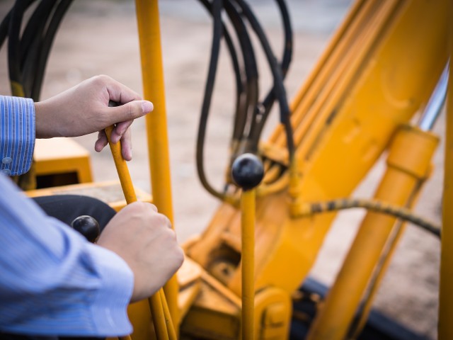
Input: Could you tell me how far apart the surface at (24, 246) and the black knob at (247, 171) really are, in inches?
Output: 11.0
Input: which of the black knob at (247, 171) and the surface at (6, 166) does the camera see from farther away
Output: surface at (6, 166)
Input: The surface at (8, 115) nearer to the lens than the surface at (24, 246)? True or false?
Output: false
